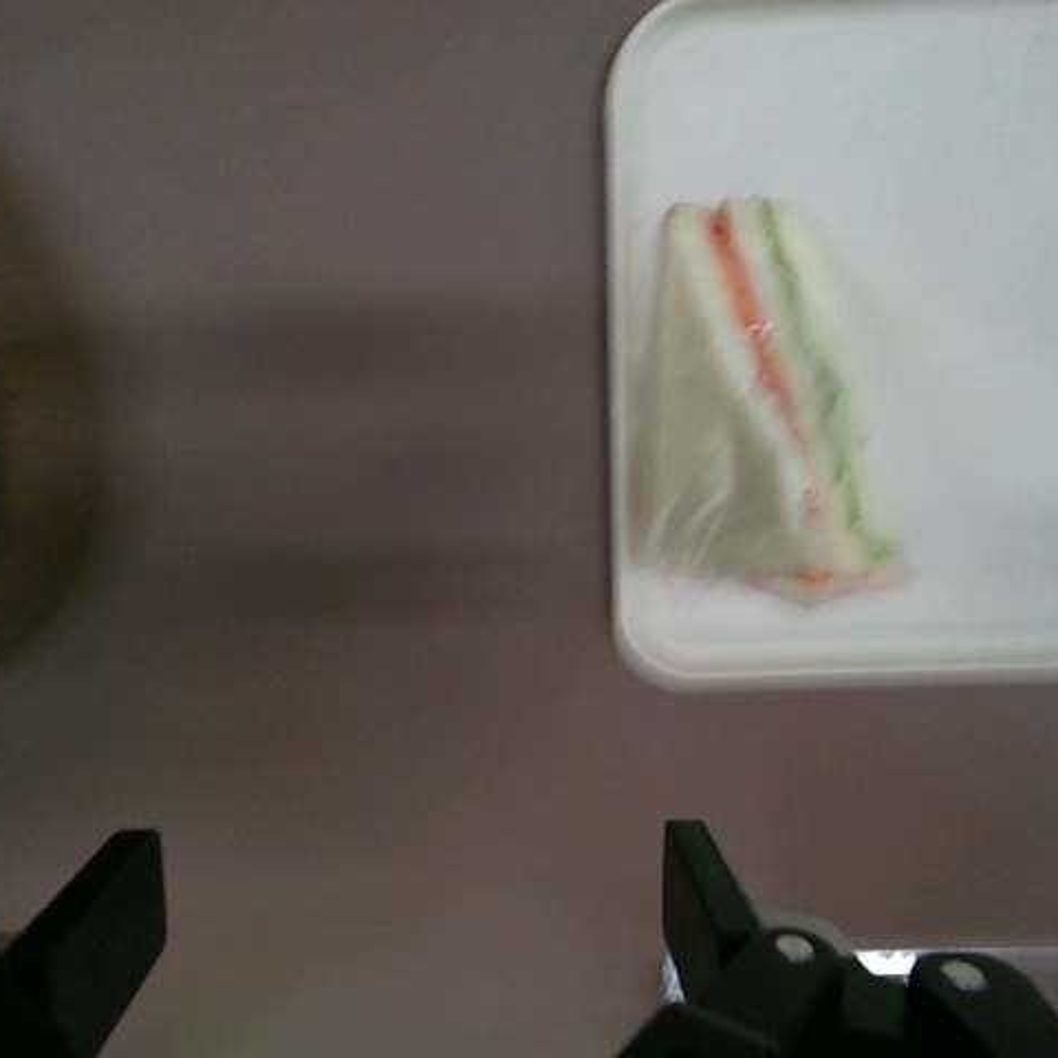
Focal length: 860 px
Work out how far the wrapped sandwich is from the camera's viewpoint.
Around 35.5 cm
